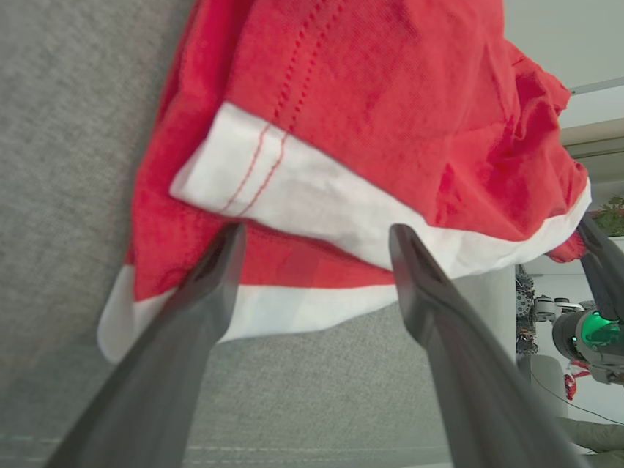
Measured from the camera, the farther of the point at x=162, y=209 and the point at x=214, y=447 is the point at x=214, y=447.
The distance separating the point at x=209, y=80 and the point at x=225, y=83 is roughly 0.003 m.
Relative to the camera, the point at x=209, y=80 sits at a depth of 0.071 m.
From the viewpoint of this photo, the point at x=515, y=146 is 0.170 m away.
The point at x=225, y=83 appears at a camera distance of 0.073 m.
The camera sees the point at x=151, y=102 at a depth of 0.073 m.
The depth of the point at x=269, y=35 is 0.072 m.
